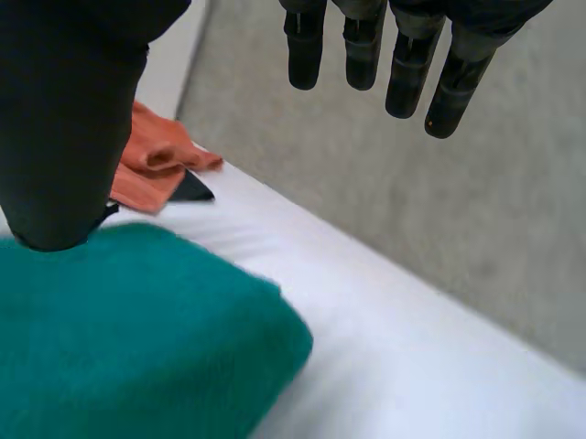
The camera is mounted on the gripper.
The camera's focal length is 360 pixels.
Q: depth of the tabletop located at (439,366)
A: About 384mm
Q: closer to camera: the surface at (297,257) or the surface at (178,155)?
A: The surface at (297,257)
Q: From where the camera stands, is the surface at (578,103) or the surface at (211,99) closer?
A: The surface at (578,103)
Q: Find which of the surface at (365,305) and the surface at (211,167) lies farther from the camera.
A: The surface at (211,167)
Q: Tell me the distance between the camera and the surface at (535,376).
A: About 458mm
